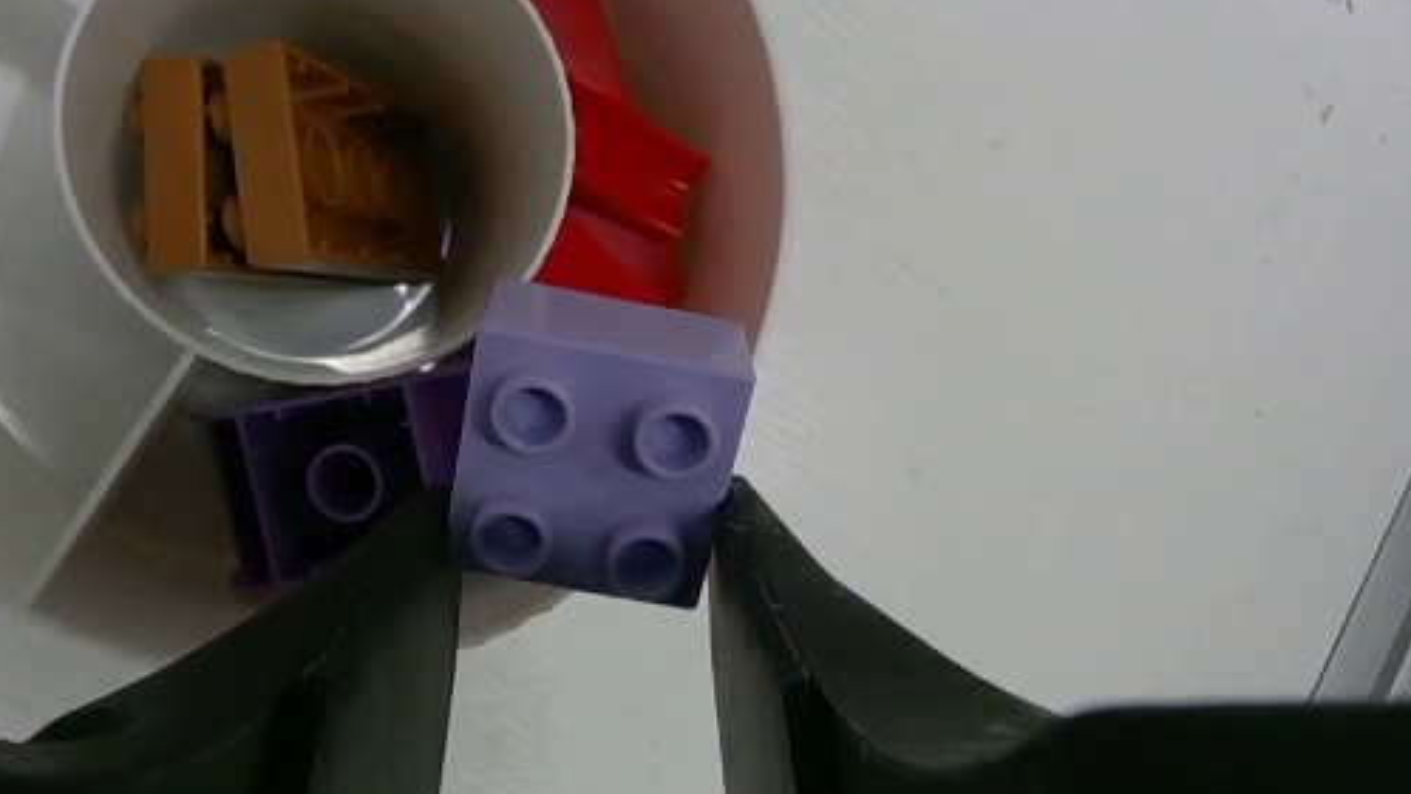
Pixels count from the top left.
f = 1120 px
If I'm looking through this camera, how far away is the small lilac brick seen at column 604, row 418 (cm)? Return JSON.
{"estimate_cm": 12.8}
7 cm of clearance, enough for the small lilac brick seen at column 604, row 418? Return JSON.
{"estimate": true}
